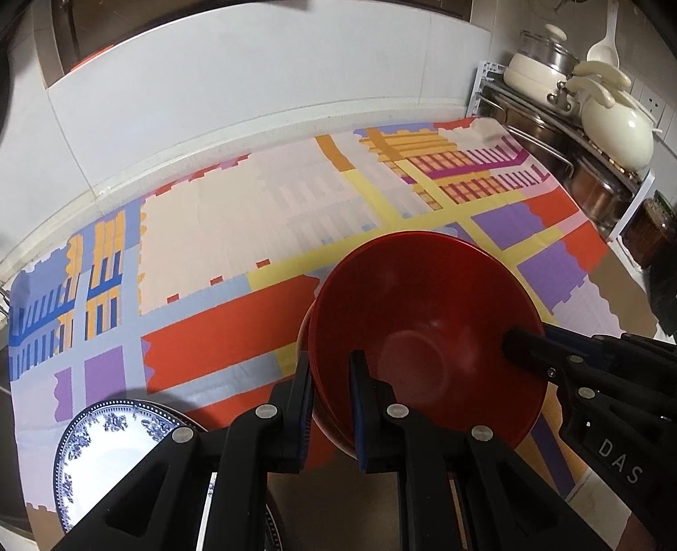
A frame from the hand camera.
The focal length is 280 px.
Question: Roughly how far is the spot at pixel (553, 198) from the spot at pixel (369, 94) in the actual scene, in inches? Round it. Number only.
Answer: 14

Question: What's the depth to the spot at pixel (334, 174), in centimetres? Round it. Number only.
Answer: 34

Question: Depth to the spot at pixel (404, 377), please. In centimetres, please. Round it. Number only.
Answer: 14

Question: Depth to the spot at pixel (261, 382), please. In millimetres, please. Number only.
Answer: 189

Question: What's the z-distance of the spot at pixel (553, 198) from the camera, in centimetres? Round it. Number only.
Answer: 36

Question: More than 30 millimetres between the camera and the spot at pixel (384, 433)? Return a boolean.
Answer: True

